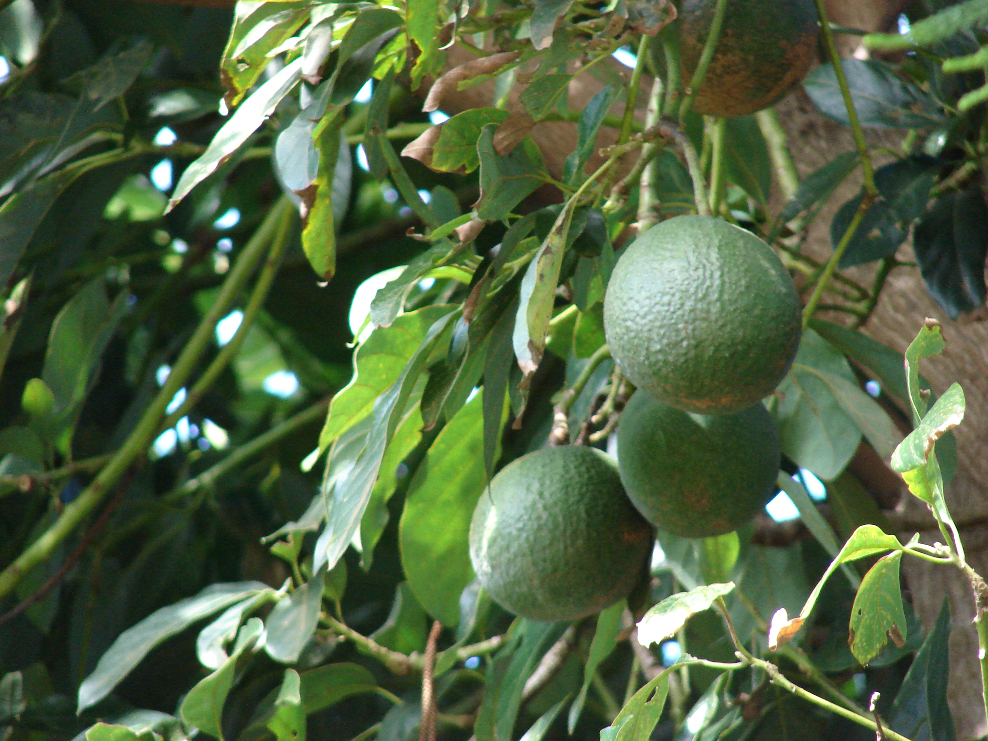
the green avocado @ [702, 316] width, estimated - 9 cm
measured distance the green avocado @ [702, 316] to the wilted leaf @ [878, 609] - 14 cm
